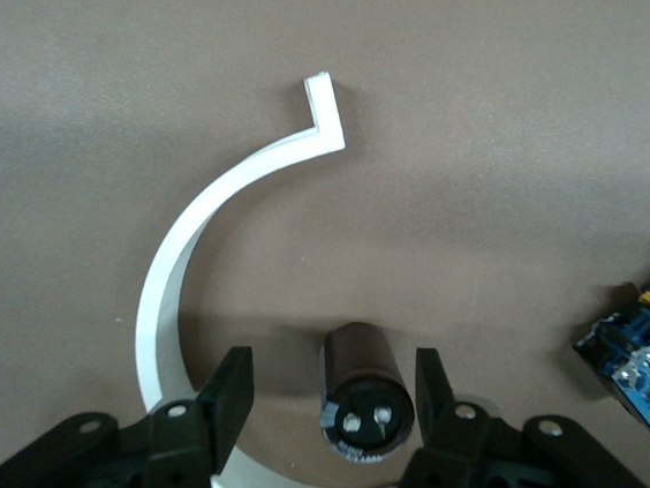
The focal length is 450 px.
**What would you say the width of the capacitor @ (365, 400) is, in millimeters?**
26

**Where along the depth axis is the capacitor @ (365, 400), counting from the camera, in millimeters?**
136

